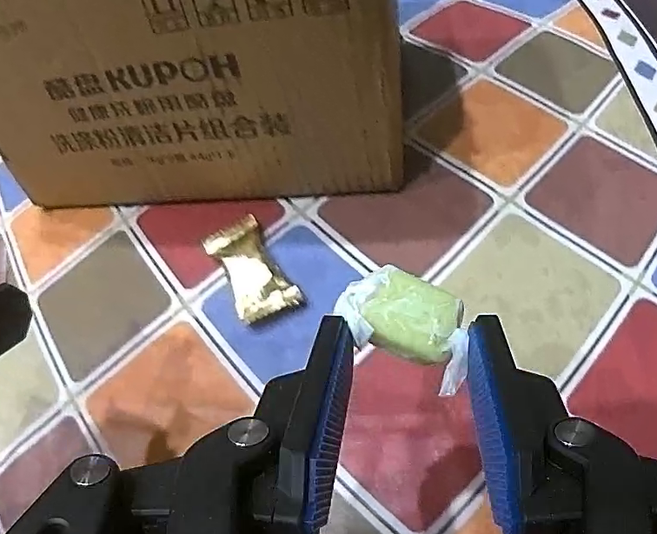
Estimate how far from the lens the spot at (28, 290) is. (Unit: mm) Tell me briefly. The spot at (28, 290) lies at roughly 279 mm from the camera.
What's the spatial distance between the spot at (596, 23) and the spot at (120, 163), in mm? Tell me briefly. Taking depth into account, the spot at (596, 23) and the spot at (120, 163) are 338 mm apart.
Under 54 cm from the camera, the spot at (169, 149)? Yes.
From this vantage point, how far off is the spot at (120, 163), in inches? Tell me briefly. The distance from the camera to the spot at (120, 163) is 10.5 in.
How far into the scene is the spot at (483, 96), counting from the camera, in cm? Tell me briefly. Relative to the camera, the spot at (483, 96) sits at a depth of 30.3 cm.
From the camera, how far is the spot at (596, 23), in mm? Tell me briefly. In this image, the depth of the spot at (596, 23) is roughly 330 mm.
